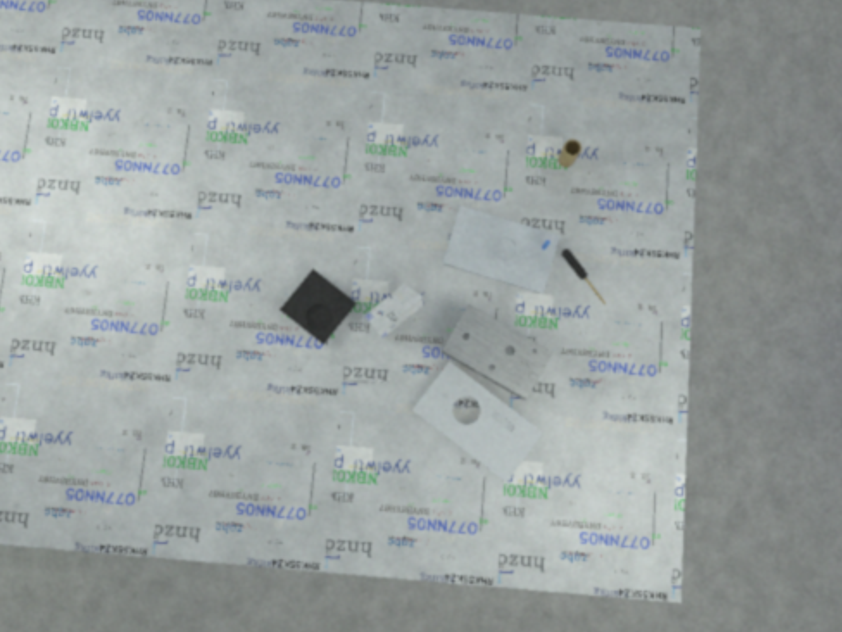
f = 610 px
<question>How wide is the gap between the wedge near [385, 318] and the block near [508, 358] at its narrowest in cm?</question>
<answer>about 7 cm</answer>
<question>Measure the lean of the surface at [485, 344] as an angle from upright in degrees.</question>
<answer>about 90°</answer>
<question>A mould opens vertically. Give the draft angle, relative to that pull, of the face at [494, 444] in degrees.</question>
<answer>about 90°</answer>
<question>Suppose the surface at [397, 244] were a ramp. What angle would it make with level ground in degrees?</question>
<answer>about 0°</answer>
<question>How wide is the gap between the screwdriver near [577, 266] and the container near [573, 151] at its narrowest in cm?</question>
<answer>about 15 cm</answer>
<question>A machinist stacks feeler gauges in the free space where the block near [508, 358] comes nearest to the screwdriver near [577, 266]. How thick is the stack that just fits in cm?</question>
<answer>about 13 cm</answer>
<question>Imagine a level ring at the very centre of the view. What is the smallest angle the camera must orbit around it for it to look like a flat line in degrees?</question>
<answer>about 82°</answer>
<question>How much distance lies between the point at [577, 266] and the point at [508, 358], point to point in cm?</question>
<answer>about 20 cm</answer>
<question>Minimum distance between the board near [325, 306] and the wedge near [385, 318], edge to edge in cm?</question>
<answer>about 2 cm</answer>
